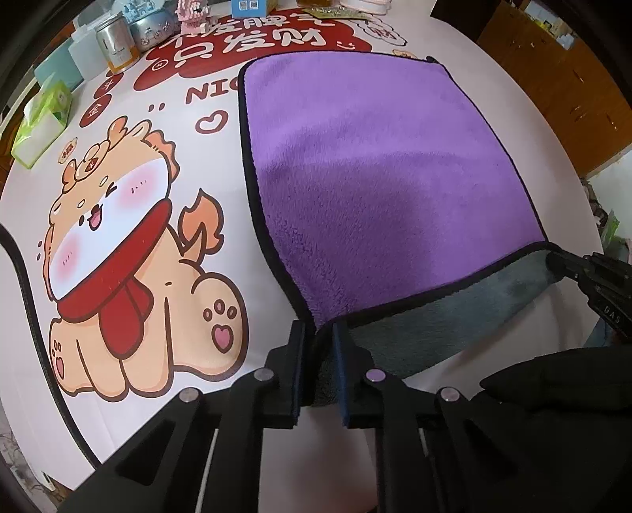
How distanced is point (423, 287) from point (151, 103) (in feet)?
1.021

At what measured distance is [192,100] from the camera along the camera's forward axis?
0.174 m

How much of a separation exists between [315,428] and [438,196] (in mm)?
188

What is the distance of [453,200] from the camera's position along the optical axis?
169mm

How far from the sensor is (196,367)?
128 millimetres

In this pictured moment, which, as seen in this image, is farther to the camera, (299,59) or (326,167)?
(299,59)

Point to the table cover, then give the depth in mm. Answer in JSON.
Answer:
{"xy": [138, 245], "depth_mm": 140}

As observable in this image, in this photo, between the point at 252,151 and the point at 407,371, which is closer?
the point at 407,371

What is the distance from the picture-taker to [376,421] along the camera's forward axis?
0.215 ft

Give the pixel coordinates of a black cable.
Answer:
[25,285]

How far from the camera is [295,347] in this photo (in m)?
0.098

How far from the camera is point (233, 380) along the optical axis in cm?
12.9

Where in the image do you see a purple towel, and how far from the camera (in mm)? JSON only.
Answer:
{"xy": [363, 166], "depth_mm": 165}

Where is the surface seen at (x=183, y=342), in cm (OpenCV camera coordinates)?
(-8.1, 4.7, 13.1)

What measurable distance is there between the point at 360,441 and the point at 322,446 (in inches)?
1.00

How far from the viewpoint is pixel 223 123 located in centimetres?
16.9

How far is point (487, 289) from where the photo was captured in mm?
150

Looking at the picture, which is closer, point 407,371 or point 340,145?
point 407,371

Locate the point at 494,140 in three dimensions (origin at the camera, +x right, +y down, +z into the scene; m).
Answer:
(0.218, -0.153, 0.202)

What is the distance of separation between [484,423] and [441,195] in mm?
167

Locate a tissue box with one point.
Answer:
(41,126)
